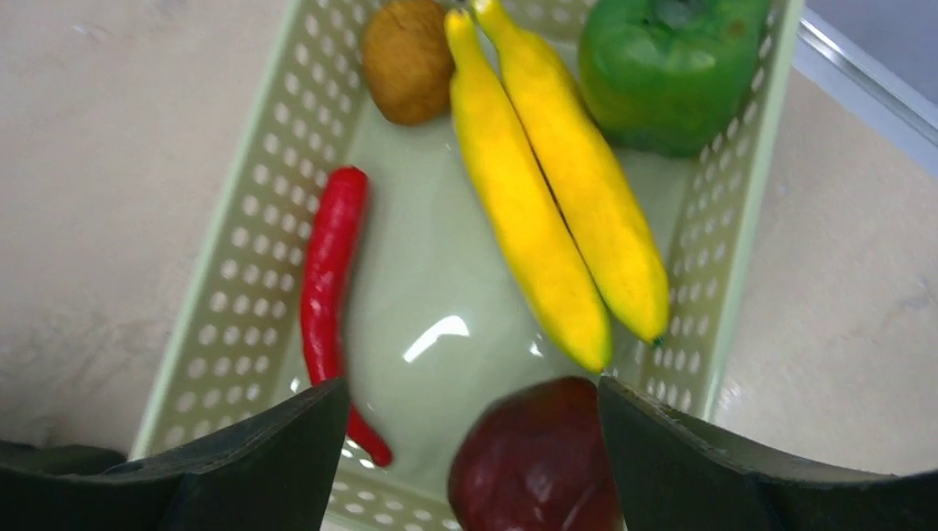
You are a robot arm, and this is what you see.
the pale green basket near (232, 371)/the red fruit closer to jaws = red fruit
